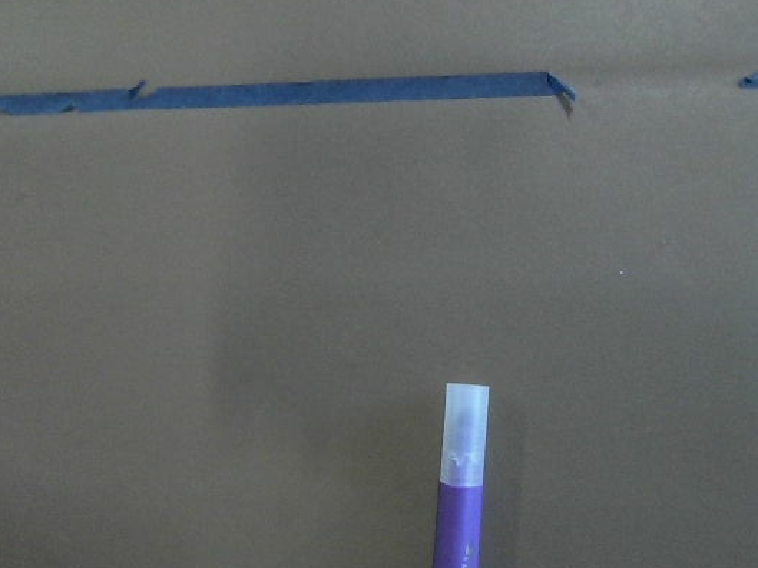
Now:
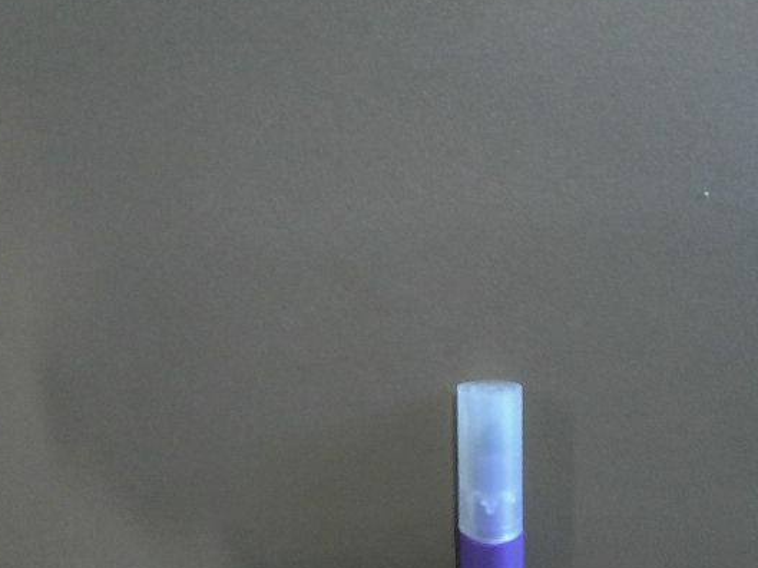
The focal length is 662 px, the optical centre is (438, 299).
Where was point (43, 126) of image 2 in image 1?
[219, 207]
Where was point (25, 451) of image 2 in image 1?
[174, 403]
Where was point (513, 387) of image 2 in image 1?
[483, 387]
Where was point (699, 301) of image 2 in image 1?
[614, 343]
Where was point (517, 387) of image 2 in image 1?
[486, 388]
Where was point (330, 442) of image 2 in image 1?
[364, 416]
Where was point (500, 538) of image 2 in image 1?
[464, 484]
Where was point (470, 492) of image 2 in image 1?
[448, 452]
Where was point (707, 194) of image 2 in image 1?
[623, 273]
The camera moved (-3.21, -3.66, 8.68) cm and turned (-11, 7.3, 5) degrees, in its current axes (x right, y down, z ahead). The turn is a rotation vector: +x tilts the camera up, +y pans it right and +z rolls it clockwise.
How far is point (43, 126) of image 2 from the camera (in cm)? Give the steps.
Same point in image 1: (219, 207)
Lens distortion: small
With the camera's turn undone = (219, 207) rotated by (11, -7.3, -5) degrees = (94, 89)
Parallax in x = 94 - 43 = 51 px
Pixels from centre = 94 - 438 = -344 px
Depth = (focal length · move right - pixels from centre · move ahead) / parallax = (662 · (-3.21) - (-344) · 8.68) / 51 = (-2125.02 - (-2985.92)) / 51 = 860.9 / 51 = 16.9 cm
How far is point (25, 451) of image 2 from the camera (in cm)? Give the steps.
Same point in image 1: (174, 403)
Lens distortion: small
With the camera's turn undone = (174, 403) rotated by (11, -7.3, -5) degrees = (81, 305)
Parallax in y = 305 - 451 = -146 px
Pixels from centre = 305 - 299 = 6 px
Depth = (focal length · move down - pixels from centre · move ahead) / parallax = (662 · (-3.66) - 6 · 8.68) / (-146) = (-2422.92 - 52.08) / (-146) = -2475 / (-146) = 17.0 cm
